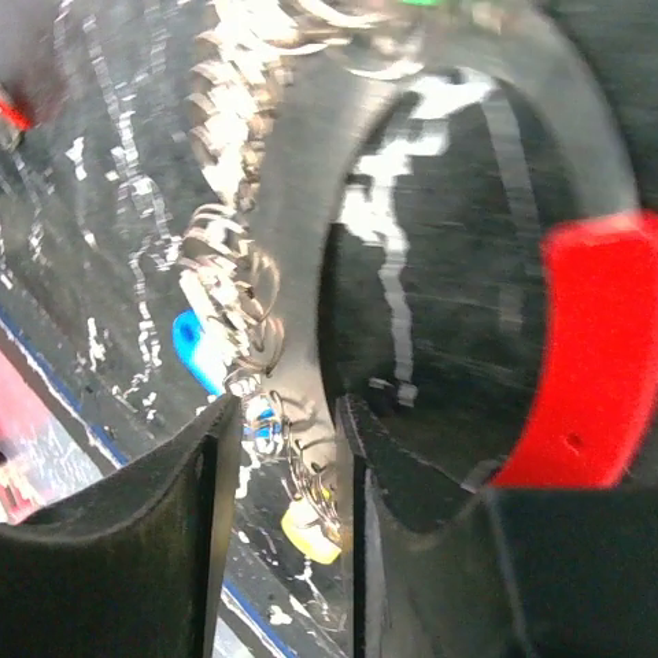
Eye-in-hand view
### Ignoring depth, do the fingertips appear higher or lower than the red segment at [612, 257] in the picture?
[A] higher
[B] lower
B

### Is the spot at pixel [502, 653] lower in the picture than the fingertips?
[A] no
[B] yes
B

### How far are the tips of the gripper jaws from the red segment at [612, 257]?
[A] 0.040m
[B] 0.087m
B

